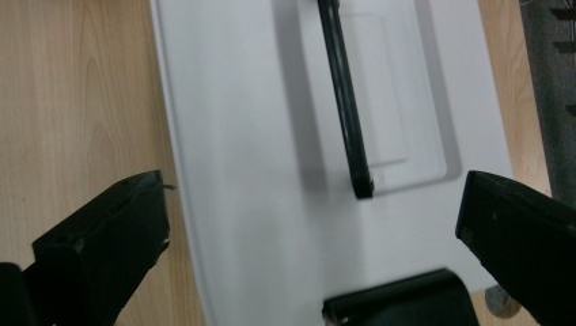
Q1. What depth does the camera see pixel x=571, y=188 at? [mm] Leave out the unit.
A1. 1088

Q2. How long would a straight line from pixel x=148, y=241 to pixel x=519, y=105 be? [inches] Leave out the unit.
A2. 16.2

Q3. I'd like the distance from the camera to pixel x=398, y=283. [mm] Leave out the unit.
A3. 143

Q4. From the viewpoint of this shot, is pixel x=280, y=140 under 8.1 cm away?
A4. No.

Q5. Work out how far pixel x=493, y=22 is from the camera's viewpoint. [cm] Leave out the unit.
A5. 34.1

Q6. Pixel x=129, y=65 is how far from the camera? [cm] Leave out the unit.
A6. 26.8

